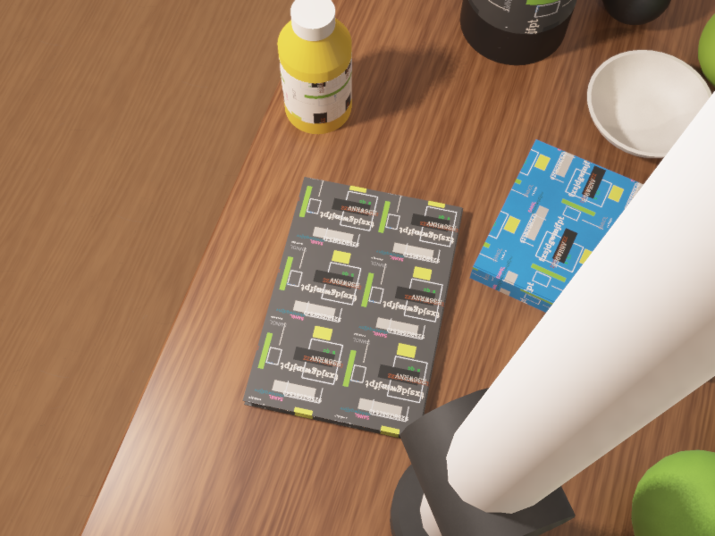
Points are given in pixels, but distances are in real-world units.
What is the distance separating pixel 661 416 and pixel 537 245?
144 millimetres

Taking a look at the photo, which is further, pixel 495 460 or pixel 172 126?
pixel 172 126

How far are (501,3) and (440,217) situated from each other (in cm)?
16.6

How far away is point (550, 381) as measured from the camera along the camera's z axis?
291mm

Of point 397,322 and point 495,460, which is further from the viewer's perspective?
point 397,322

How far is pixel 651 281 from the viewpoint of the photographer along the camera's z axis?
0.724ft

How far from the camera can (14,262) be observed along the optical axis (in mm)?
1690

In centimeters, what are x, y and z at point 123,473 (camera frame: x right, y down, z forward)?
(-15.4, 13.6, 60.0)

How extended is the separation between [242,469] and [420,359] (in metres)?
0.14

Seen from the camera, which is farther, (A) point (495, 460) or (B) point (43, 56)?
(B) point (43, 56)

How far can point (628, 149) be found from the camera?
67.0 cm

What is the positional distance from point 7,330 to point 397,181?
3.833ft

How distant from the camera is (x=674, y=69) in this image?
2.318ft

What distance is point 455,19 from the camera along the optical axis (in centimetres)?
75.2

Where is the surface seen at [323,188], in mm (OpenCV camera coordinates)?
(-26, -59, 675)

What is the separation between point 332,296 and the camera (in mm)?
640

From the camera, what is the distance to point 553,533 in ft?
1.92
